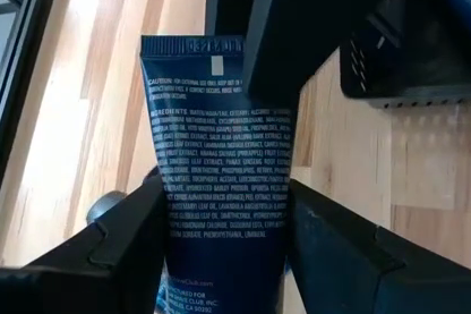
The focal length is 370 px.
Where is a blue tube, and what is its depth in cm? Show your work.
Pixel: (222, 134)
Opposite edges: (164, 187), (287, 187)
Size in pixels = 287 - 164 = 123 px
Real size ≈ 3.0 cm
Depth = focal length × real size / size in pixels = 370 × 3.0 / 123 = 9.0 cm
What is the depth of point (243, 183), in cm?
8.9
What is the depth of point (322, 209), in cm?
8.2
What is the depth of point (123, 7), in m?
0.343
